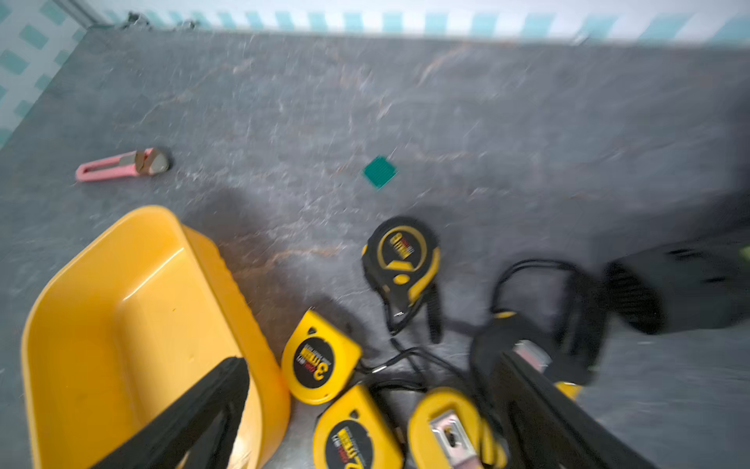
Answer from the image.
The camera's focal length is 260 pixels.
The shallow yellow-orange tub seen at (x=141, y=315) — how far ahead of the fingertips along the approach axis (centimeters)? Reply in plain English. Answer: About 15.0 centimeters along the axis.
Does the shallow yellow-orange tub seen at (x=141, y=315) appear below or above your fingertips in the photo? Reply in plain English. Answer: In the photo, the shallow yellow-orange tub seen at (x=141, y=315) is above the fingertips.
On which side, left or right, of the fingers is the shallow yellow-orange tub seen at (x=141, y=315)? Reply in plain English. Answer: Looks like left.
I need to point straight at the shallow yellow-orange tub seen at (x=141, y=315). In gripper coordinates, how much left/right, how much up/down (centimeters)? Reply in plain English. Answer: It's 24.8 centimeters to the left and 11.9 centimeters down.
